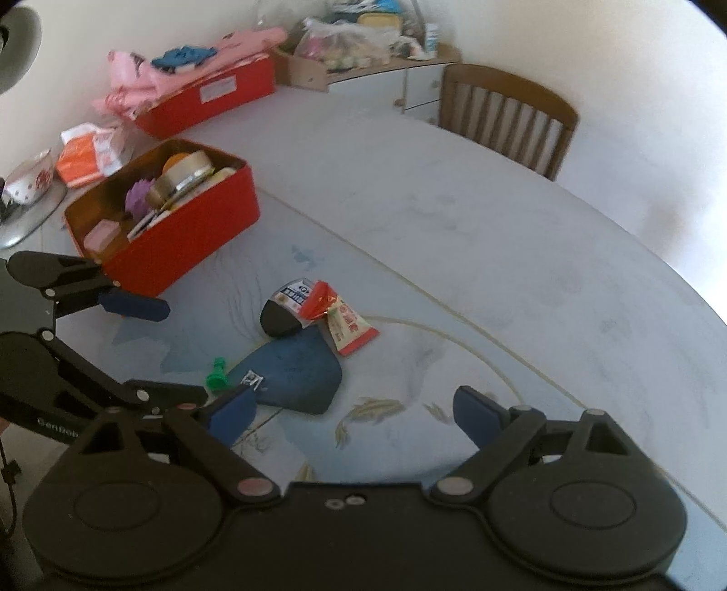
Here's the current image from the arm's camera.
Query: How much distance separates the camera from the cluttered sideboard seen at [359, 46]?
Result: 0.622 meters
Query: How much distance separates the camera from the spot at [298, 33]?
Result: 0.610 meters
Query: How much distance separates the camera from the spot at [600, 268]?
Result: 0.298 meters
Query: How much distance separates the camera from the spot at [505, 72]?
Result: 0.747 meters
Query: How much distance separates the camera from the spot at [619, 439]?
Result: 0.064 meters
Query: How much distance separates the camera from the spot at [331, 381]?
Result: 0.229 meters
